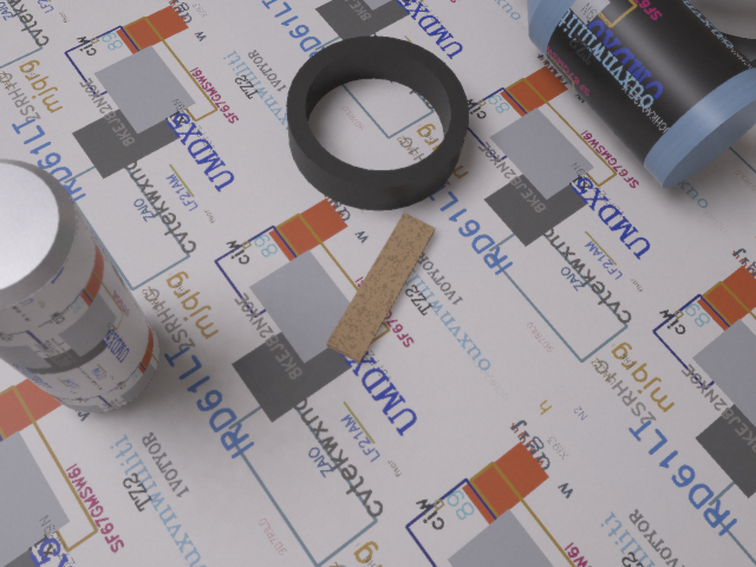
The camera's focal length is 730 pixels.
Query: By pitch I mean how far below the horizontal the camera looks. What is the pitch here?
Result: Roughly 66°
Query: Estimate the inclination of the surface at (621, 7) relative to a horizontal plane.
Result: Roughly 27°
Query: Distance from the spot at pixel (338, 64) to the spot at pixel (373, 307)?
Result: Roughly 5.4 inches
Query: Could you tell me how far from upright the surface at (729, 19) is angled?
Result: Roughly 26°
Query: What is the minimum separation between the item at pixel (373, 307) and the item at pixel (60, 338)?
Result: Roughly 3.1 inches
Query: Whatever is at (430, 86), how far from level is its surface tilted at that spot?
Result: Roughly 90°
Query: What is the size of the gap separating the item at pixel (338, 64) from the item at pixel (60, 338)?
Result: Roughly 4.3 inches
